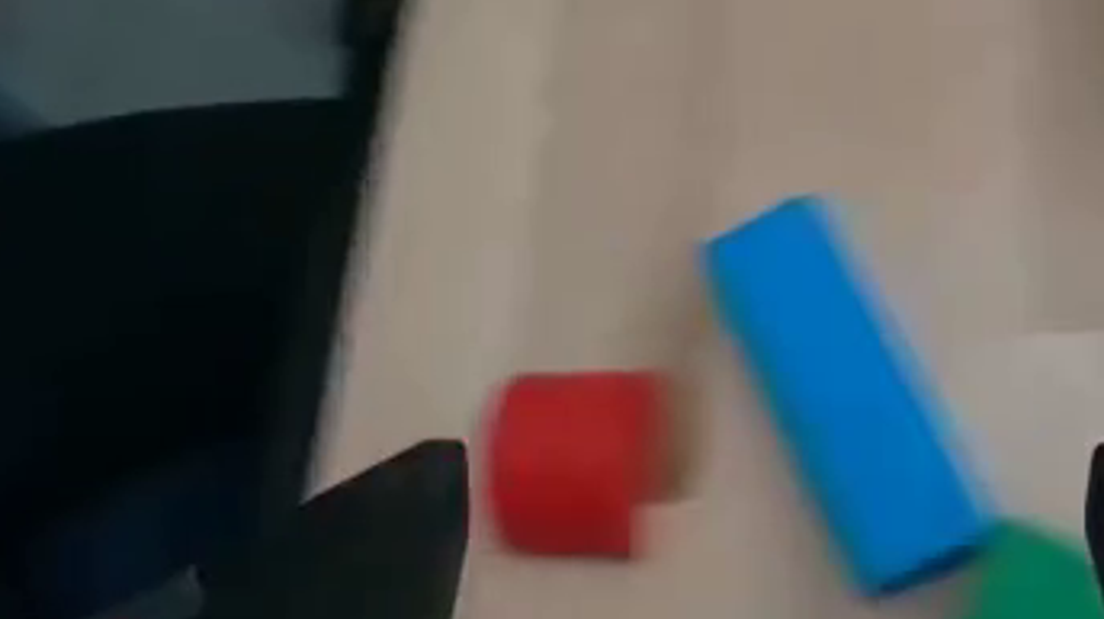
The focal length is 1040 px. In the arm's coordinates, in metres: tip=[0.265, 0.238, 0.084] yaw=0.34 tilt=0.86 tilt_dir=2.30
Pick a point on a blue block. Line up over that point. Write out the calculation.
Blue block: at (861, 421)
Going straight down, the gripper lands at: (923, 577)
Offset right in the picture ~ -0.007 m
Offset up in the picture ~ 0.027 m
Picture right, in the arm's axes = (cos(yaw), sin(yaw)) = (cos(0.34), sin(0.34)) = (0.943, 0.333)
Picture up, in the arm's axes = (-sin(yaw), cos(yaw)) = (-0.333, 0.943)
Move = offset right * picture right + offset up * picture up = -0.007 * (0.943, 0.333) + 0.027 * (-0.333, 0.943) = (-0.016, 0.023) m
Target = tip + move = (0.265, 0.238) + (-0.016, 0.023) = (0.249, 0.261) m
Length of the move = sqrt((-0.016)**2 + 0.023**2) = 0.028 m
Lined up already (within 0.02 m)? 0.028 >= 0.02, so no
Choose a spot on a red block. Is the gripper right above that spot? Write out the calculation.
Red block: at (579, 434)
Going straight down, the gripper lands at: (923, 577)
Offset right in the picture ~ -0.060 m
Offset up in the picture ~ 0.029 m
Picture right, in the arm's axes = (cos(yaw), sin(yaw)) = (cos(0.34), sin(0.34)) = (0.943, 0.333)
Picture up, in the arm's axes = (-sin(yaw), cos(yaw)) = (-0.333, 0.943)
Move = offset right * picture right + offset up * picture up = -0.060 * (0.943, 0.333) + 0.029 * (-0.333, 0.943) = (-0.066, 0.007) m
Target = tip + move = (0.265, 0.238) + (-0.066, 0.007) = (0.199, 0.245) m
Length of the move = sqrt((-0.066)**2 + 0.007**2) = 0.066 m
Lined up (within 0.02 m)? 0.066 >= 0.02, so no
